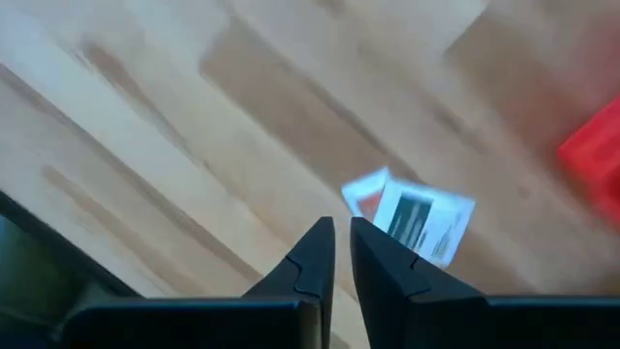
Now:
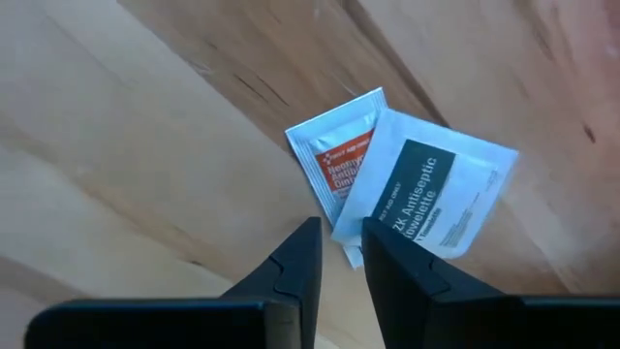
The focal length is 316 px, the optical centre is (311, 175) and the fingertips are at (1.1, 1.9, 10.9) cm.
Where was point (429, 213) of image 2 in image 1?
[420, 235]
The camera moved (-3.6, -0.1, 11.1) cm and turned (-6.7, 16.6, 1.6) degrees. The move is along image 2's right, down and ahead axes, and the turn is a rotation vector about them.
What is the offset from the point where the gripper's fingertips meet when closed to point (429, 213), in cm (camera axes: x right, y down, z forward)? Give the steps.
In image 1: (420, 235)
Lens distortion: small
With the camera's turn undone = (420, 235) rotated by (6.7, -16.6, -1.6) degrees = (325, 193)
Parallax in x = 325 − 429 = -104 px
Pixels from centre = 325 − 311 = 14 px
Depth = (focal length × move right − pixels from centre × move ahead) ÷ parallax = (316 × (-3.6) − 14 × 11.1) ÷ (-104) = (-1137.6 − 155.4) ÷ (-104) = -1293 ÷ (-104) = 12.4 cm
Right of the camera = (x − centre x) × depth ÷ focal length = (429 − 311) × 12.4 ÷ 316 = 4.6 cm
Down from the camera = (y − centre y) × depth ÷ focal length = (213 − 175) × 12.4 ÷ 316 = 1.5 cm
From the fingertips = (right, down, depth) − fingertips = (4.6, 1.5, 12.4) − (1.1, 1.9, 10.9) = (3.5, -0.4, 1.5) cm
Between the fingers? no
